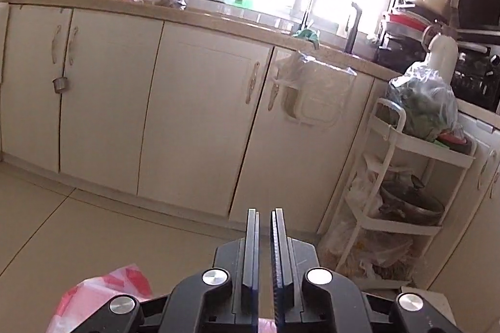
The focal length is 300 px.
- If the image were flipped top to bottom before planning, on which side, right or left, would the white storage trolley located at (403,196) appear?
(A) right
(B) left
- (A)
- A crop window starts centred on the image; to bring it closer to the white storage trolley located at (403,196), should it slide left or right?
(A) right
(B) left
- (A)
